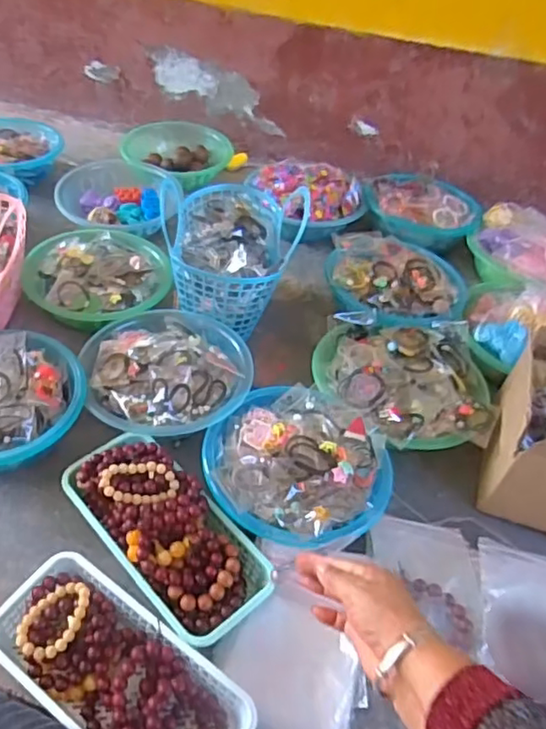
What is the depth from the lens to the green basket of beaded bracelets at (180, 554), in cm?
69.5
